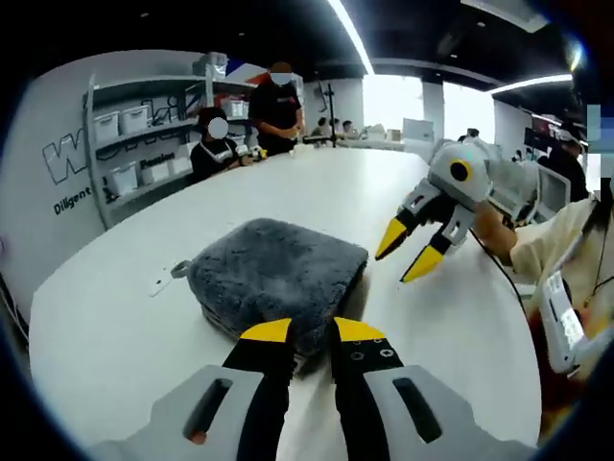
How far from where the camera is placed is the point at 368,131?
315.1 centimetres

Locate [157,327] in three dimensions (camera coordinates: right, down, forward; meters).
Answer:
(-0.212, 0.135, 0.199)

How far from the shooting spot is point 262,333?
89mm

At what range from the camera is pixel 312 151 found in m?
1.653

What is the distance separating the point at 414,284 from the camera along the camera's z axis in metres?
0.259

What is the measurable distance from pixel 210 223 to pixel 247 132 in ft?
11.471

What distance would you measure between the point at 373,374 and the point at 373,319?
6.99 inches

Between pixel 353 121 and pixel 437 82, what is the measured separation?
2.915 m

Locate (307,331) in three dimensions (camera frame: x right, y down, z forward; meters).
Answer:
(-0.003, 0.085, 0.156)

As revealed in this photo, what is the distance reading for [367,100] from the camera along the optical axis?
4714 millimetres

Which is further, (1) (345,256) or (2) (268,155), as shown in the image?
(2) (268,155)

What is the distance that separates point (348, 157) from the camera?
1.310 meters

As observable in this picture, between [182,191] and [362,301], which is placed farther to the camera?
[182,191]

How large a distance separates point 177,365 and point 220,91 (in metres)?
3.523

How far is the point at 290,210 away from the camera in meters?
0.521

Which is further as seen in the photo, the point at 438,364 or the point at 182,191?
the point at 182,191

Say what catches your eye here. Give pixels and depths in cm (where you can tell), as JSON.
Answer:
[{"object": "white round table", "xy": [116, 317]}, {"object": "grey fluffy towel", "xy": [278, 274], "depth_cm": 20.0}, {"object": "small flat grey tag", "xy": [168, 279], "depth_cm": 29.3}]

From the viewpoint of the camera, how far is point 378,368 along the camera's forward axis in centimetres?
6.1
